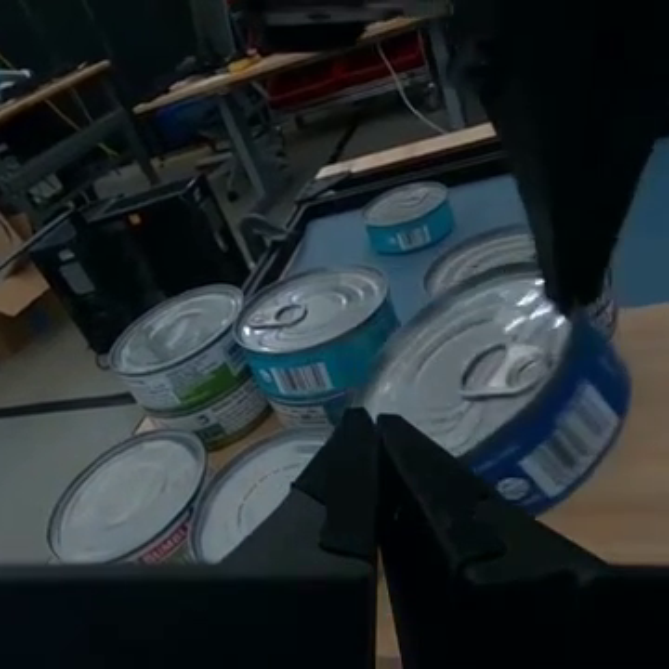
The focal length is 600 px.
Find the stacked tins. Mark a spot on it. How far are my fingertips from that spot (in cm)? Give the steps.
Where the fingertips would meet: pixel (386, 445), depth ≈ 11.0 cm
Stacked tins: pixel (288, 363), depth ≈ 29.6 cm
Ahead = object depth − fingertip depth = 29.6 − 11.0 = 18.6 cm
Right of the fingertips ≈ -3.1 cm
Down from the fingertips ≈ -0.8 cm
Distance = √(ahead² + right² + down²) = √(18.6² + (-3.1)² + (-0.8)²) = 18.9 cm
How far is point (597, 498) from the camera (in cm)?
24.7
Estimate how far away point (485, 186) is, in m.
0.635
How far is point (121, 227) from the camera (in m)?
2.443
